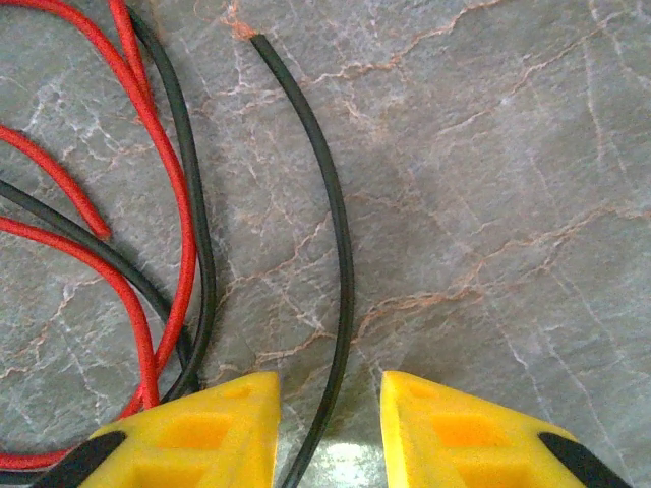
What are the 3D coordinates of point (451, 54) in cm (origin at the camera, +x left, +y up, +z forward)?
(-2.6, 4.0, 8.6)

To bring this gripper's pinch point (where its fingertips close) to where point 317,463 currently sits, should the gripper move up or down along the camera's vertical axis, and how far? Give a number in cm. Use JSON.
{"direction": "down", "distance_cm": 2.0}

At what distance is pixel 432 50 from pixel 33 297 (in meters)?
0.114

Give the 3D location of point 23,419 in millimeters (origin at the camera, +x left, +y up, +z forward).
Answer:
(81, -47, 104)

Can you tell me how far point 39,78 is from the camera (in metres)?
0.095

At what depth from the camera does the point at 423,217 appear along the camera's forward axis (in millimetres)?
90

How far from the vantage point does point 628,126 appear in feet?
0.275

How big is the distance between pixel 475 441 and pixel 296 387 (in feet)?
0.138

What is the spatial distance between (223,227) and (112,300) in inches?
1.36

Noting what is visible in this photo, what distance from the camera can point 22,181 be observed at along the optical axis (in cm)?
9.8

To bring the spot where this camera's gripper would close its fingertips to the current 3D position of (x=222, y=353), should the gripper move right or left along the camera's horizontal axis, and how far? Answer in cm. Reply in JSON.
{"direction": "left", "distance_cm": 2.7}

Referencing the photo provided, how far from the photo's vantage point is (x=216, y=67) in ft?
0.297

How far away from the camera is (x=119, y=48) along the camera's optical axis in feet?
0.303

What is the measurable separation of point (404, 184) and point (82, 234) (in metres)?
0.077

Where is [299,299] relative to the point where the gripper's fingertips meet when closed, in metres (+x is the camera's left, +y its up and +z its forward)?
(0.007, 0.021, 0.001)

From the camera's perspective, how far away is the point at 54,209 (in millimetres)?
98

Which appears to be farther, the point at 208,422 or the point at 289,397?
the point at 289,397

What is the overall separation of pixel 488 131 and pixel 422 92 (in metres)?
0.017

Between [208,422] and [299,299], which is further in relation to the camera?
[299,299]

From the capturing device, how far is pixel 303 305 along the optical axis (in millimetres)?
94

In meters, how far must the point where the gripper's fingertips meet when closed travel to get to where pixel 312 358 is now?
0.008

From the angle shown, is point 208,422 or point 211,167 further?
point 211,167

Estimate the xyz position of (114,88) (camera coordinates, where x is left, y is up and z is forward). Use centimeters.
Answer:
(5.1, 3.6, 9.3)

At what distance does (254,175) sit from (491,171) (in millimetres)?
53

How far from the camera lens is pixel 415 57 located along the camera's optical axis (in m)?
0.086
